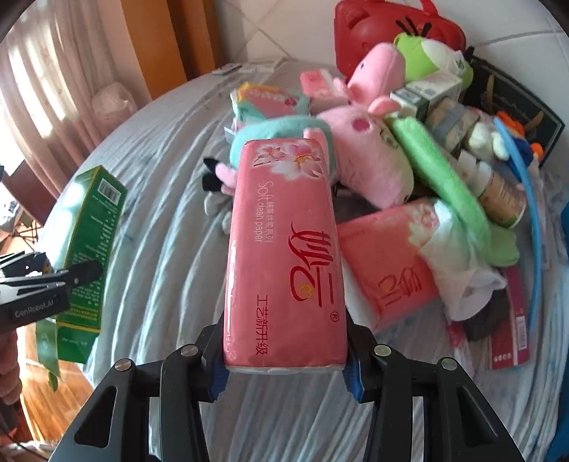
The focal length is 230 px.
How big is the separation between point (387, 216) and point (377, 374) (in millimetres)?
133

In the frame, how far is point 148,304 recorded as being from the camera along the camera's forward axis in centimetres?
18.9

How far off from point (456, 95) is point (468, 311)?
0.850ft

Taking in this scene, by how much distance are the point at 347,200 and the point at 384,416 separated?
213 mm

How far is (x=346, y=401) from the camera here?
136mm

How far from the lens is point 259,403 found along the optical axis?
14.2 centimetres

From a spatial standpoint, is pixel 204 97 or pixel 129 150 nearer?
pixel 129 150

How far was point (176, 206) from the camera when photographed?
25.0 centimetres

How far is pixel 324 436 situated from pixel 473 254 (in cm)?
18.4

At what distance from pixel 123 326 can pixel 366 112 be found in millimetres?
317

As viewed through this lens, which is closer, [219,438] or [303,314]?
[303,314]

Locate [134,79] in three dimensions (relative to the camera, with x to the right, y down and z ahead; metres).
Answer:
(-0.822, -0.860, 0.881)

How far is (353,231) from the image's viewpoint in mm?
168

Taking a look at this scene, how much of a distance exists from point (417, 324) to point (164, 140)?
434mm

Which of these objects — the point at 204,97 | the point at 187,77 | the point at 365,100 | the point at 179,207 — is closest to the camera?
the point at 365,100

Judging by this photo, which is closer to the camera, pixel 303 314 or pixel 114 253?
pixel 303 314

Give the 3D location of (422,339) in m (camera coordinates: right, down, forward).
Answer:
(0.118, 0.091, 0.156)

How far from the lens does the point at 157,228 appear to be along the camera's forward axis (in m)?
0.236

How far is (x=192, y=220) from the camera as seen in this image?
233 mm

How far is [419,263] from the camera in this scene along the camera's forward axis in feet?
0.499

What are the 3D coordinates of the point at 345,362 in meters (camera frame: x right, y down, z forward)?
(0.022, 0.047, 0.072)

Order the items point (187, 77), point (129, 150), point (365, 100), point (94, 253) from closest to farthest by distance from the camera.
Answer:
1. point (94, 253)
2. point (365, 100)
3. point (129, 150)
4. point (187, 77)

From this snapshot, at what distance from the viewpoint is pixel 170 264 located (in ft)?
0.676
